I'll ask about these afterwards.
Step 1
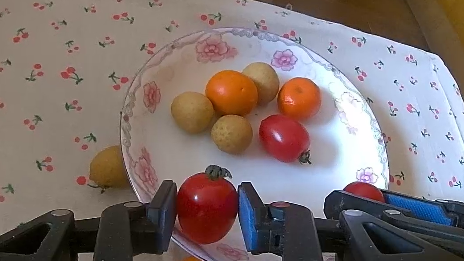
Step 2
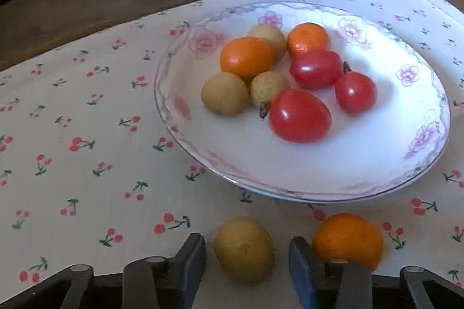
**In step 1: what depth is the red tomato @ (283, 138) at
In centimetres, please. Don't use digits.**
twenty-one centimetres

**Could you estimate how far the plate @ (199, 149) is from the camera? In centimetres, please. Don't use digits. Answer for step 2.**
eighteen centimetres

